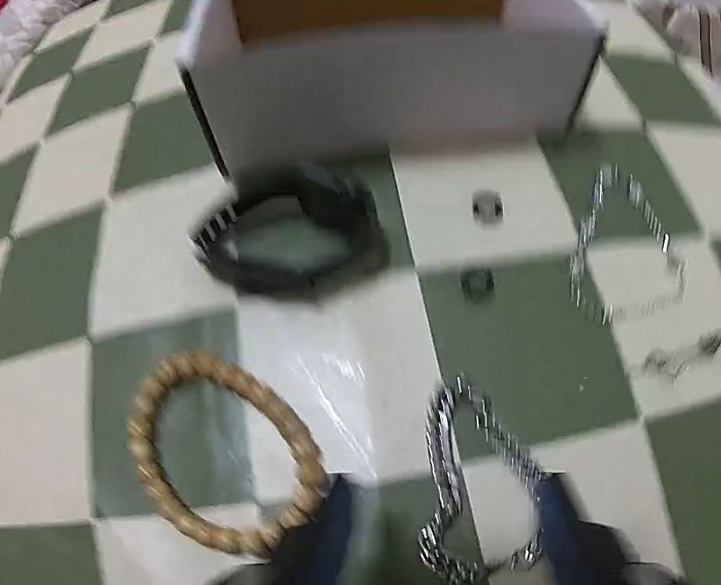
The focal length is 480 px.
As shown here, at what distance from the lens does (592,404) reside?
16.8 centimetres

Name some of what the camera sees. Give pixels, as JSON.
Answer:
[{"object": "chunky silver link chain", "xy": [480, 478]}]

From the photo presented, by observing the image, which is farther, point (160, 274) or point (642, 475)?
point (160, 274)

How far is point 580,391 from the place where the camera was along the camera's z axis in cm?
17.1

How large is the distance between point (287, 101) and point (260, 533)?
0.17 m

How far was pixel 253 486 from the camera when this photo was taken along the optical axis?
16.4 centimetres

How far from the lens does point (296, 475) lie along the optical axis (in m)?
0.17

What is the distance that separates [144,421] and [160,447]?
0.039 feet

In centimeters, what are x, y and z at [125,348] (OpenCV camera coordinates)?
(-10.5, 2.1, 19.5)

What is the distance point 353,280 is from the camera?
20.0cm

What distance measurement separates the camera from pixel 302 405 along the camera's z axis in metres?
0.18

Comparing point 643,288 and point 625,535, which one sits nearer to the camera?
point 625,535

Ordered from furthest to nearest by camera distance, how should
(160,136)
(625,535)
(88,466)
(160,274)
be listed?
(160,136) → (160,274) → (88,466) → (625,535)

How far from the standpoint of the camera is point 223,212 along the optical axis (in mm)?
203

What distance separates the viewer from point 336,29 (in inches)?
11.05

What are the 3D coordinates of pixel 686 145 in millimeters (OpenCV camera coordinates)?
(190, -98, 232)

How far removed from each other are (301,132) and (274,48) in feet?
0.16

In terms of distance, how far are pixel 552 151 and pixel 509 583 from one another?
20.4 cm
